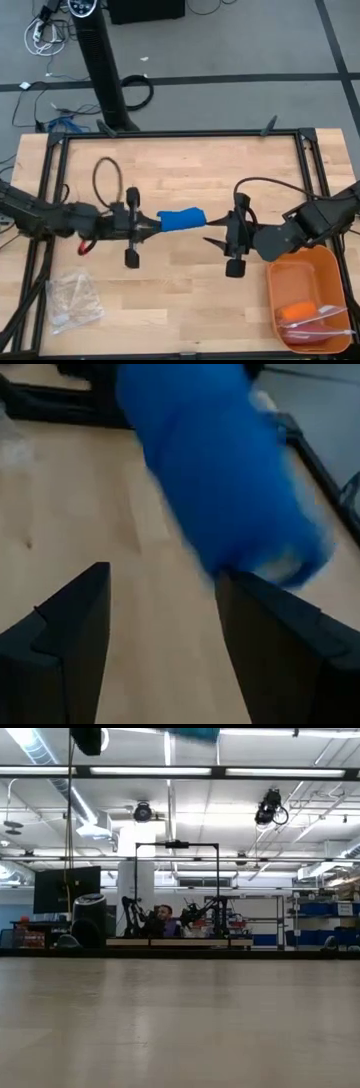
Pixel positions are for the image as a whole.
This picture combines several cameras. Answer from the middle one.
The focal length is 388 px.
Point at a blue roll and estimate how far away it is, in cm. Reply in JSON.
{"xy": [221, 462], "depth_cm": 12.2}
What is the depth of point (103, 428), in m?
0.634
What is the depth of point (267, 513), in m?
0.108
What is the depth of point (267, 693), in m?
0.075
